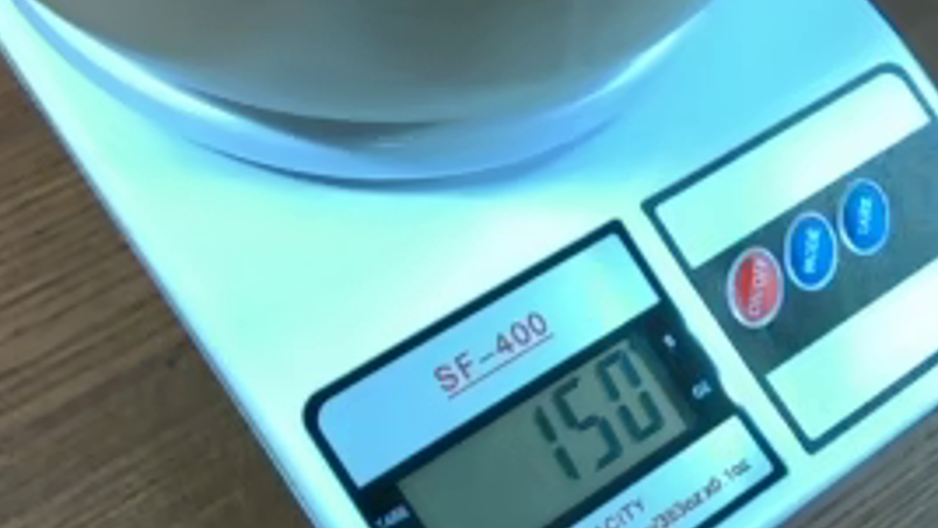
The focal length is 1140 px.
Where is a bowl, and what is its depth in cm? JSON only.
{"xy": [337, 26], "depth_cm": 13.7}
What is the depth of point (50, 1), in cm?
15.6
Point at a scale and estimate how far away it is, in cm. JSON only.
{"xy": [579, 323], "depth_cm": 20.2}
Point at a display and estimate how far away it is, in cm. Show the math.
Location: (561, 445)
Opposite edges: (516, 404), (580, 501)
Size in the image = sqrt((580 - 516)^2 + (501 - 404)^2) = 116 px
True size: about 2.0 cm
Distance from the camera = focal length * true size / size in the image = 1140 * 2.0 / 116 = 19.7 cm
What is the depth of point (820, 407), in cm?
21.1
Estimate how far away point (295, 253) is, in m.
0.19
